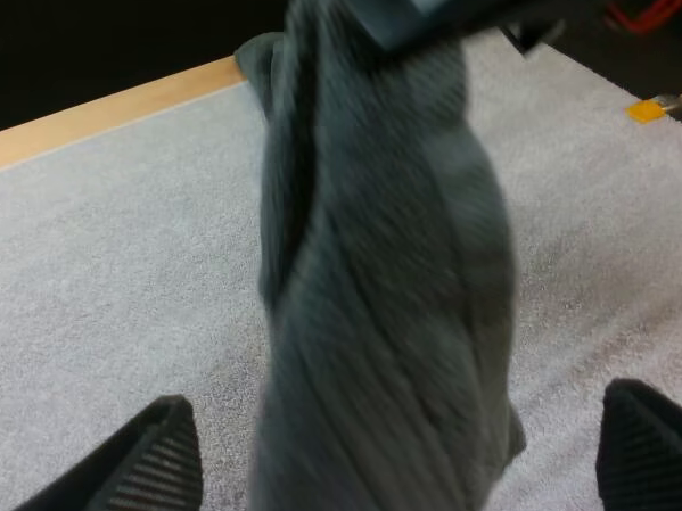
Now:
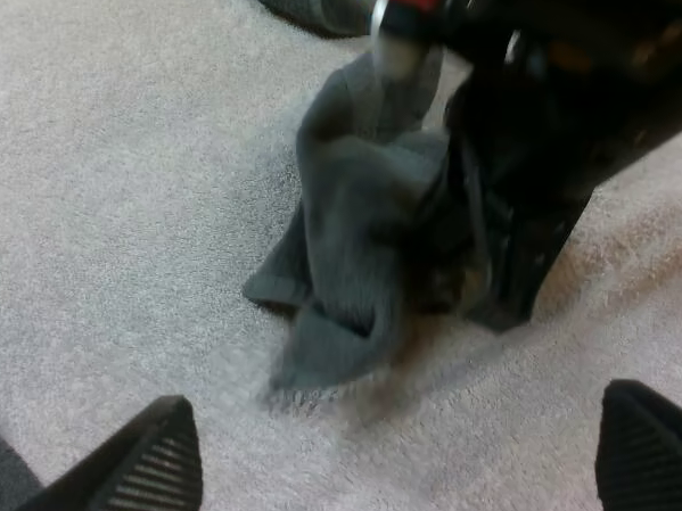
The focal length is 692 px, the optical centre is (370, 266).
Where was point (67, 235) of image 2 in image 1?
[123, 412]
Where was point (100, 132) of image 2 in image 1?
[153, 311]
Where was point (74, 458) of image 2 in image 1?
out of view
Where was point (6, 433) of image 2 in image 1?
out of view
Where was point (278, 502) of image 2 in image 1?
out of view
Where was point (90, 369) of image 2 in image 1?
out of view
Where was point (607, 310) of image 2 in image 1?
hidden
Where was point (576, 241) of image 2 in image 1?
hidden
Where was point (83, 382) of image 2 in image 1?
out of view
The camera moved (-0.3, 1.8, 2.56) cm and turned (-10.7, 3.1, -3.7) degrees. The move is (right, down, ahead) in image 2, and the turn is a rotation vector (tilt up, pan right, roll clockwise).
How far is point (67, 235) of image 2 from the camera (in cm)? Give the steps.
Match in image 1: (123, 412)
Lens distortion: small
Without the rotation = (123, 412) rotated by (10.7, -3.1, 3.7) degrees = (80, 265)
Disparity in y = 265 − 235 = 30 px
Pixels from centre = 265 − 266 = -1 px
Depth = (focal length × move down − pixels from centre × move ahead) / disparity = (692 × 1.8 − (-1) × 2.56) / 30 = (1245.6 − (-2.56)) / 30 = 1248.16 / 30 = 41.6 cm
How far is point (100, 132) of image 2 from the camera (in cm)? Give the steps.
Match in image 1: (153, 311)
Lens distortion: small
Without the rotation = (153, 311) rotated by (10.7, -3.1, 3.7) degrees = (111, 165)
Disparity in y = 165 − 132 = 33 px
Pixels from centre = 165 − 266 = -101 px
Depth = (focal length × move down − pixels from centre × move ahead) / disparity = (692 × 1.8 − (-101) × 2.56) / 33 = (1245.6 − (-258.56)) / 33 = 1504.16 / 33 = 45.6 cm
